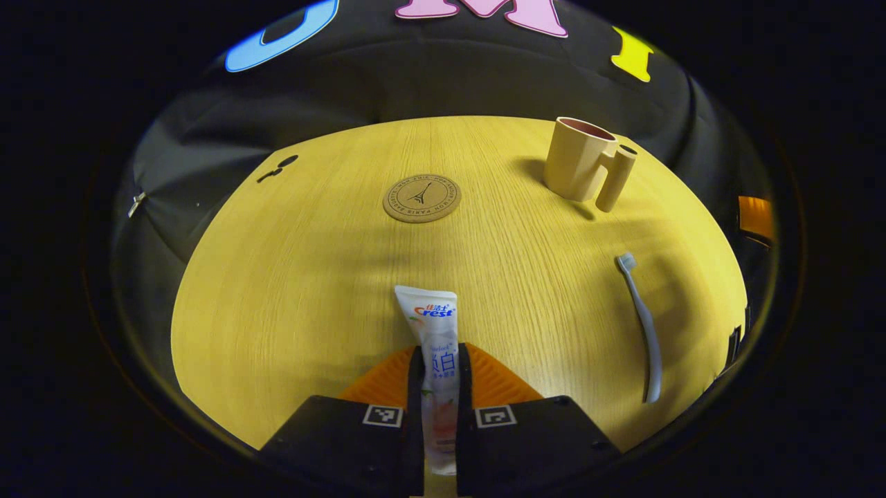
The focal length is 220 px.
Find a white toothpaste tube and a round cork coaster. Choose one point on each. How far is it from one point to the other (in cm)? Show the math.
White toothpaste tube: pixel (436, 332), depth: about 13.0 cm
Round cork coaster: pixel (421, 198), depth: about 24.8 cm
Offset across the image: about 13.0 cm
Depth offset = 24.8 - 13.0 = 11.8 cm
Straight-line distance = sqrt(offset across the image^2 + depth offset^2) = sqrt(13.0^2 + 11.8^2) = 17.6 cm
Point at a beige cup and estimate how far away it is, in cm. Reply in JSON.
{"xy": [578, 159], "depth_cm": 18.4}
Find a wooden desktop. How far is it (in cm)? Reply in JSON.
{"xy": [277, 290], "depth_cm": 18.4}
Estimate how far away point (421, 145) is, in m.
0.334
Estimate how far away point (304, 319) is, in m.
0.167
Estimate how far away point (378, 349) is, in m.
0.153
